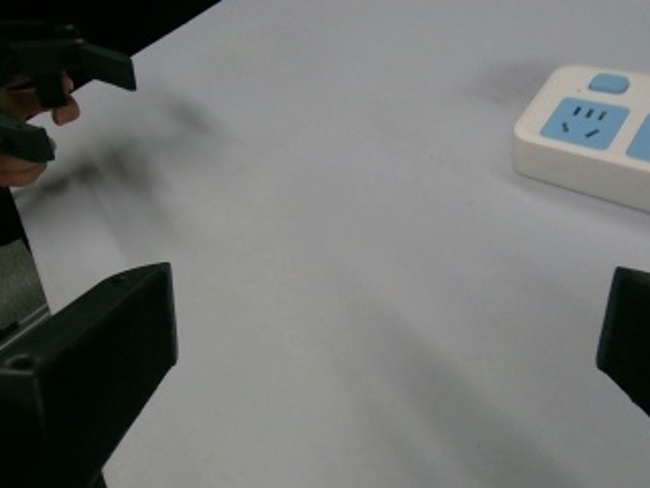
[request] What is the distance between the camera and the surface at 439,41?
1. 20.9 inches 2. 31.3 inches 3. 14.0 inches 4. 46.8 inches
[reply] 3. 14.0 inches
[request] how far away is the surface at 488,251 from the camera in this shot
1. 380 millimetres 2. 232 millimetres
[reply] 2. 232 millimetres
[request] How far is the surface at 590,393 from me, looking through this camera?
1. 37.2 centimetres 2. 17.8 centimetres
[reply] 2. 17.8 centimetres
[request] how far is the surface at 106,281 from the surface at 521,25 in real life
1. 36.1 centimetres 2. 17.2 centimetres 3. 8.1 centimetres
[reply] 1. 36.1 centimetres
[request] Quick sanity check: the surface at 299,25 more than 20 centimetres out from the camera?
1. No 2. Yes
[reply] 2. Yes
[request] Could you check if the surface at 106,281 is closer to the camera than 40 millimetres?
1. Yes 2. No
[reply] 2. No
